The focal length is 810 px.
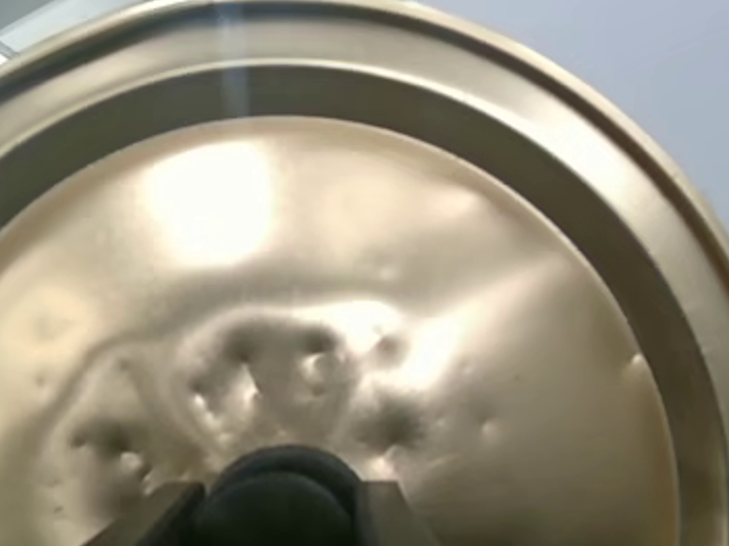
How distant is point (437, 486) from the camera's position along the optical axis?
5.50 inches

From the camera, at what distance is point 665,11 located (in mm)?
491

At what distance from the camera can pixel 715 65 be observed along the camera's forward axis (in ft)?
1.575

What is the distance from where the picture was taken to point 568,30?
1.646ft

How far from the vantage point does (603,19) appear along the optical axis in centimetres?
49.7

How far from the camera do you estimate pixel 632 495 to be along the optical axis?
0.140 metres

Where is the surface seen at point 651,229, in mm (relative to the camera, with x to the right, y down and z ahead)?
(50, -7, 140)

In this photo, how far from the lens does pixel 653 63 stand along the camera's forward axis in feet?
1.597

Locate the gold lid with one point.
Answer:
[260, 341]

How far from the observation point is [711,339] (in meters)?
0.137
